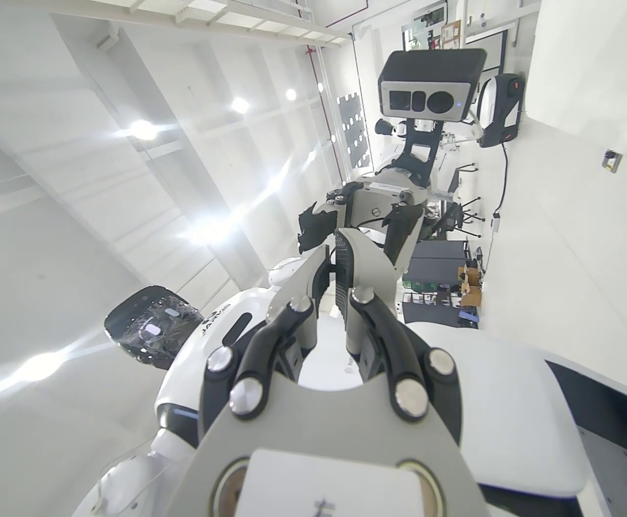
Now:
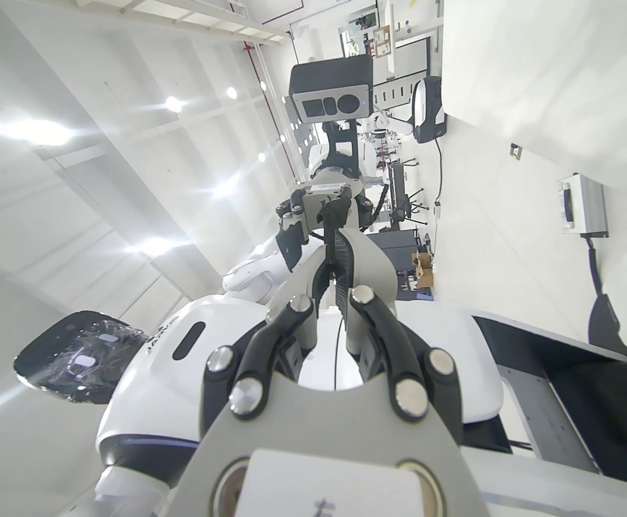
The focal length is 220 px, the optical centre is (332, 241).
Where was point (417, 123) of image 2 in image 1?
[482, 125]
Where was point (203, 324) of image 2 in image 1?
[249, 315]
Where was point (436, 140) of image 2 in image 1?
[503, 144]
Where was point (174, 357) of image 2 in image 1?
[223, 342]
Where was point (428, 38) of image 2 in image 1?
[505, 31]
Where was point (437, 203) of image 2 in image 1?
[496, 215]
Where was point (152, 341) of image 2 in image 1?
[207, 324]
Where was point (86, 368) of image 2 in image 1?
[153, 336]
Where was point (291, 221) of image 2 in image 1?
moved
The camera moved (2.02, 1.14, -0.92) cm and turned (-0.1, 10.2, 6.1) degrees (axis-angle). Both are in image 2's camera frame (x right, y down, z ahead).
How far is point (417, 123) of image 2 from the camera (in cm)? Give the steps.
In image 1: (482, 125)
Lens distortion: small
With the camera's turn undone = (482, 125) rotated by (0.1, -10.2, -6.1) degrees = (419, 123)
Parallax in x = 419 - 417 = 2 px, too small to triangulate
Depth ~ 275.2 cm
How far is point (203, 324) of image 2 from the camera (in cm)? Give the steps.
In image 1: (249, 315)
Lens distortion: small
With the camera's turn undone = (249, 315) rotated by (0.1, -10.2, -6.1) degrees = (210, 332)
Parallax in y = 332 - 324 = 8 px, too small to triangulate
Depth ~ 40.1 cm
